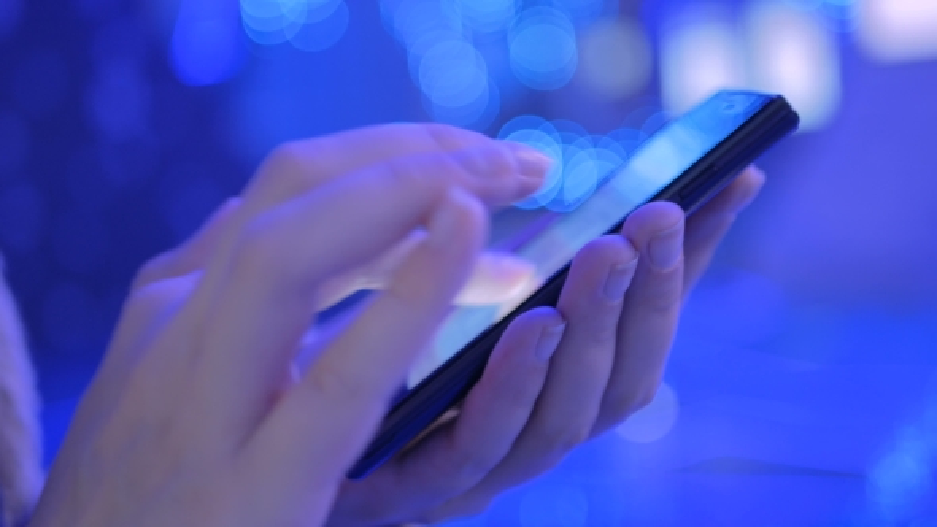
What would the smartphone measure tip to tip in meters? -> ~0.130 m
